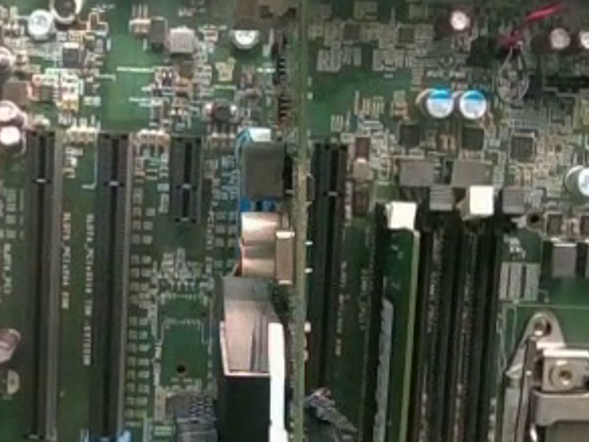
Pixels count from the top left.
Q: how far away is the spot at pixel x=87, y=116 from the camera in this shot
[1] 22 cm [2] 14 cm
A: [1]
Q: distance from camera to the spot at pixel x=33, y=198?
[1] 41 cm [2] 22 cm
A: [2]
Q: Distance of the spot at pixel x=142, y=118 from camera < 30 cm?
[1] Yes [2] No
A: [1]
Q: Now find how far the spot at pixel x=529, y=132 is from the spot at pixel x=354, y=303.
[1] 7 cm [2] 3 cm [3] 2 cm [4] 16 cm
A: [1]
Q: The spot at pixel x=87, y=116 to the spot at pixel x=192, y=277, how far?
[1] 3 cm [2] 6 cm
A: [2]
Q: what depth is the spot at pixel x=392, y=275 at
[1] 11 cm [2] 44 cm [3] 22 cm [4] 6 cm
A: [3]
Q: How far is the spot at pixel x=529, y=132 from me, looking through this camera?
[1] 50 cm [2] 24 cm
A: [2]
